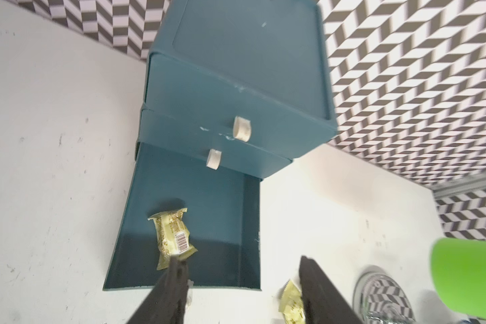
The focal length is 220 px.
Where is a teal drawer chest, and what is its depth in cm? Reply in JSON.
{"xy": [239, 60], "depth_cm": 20.3}
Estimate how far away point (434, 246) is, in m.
0.295
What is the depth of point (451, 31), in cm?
33.2
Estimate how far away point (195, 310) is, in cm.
31.1
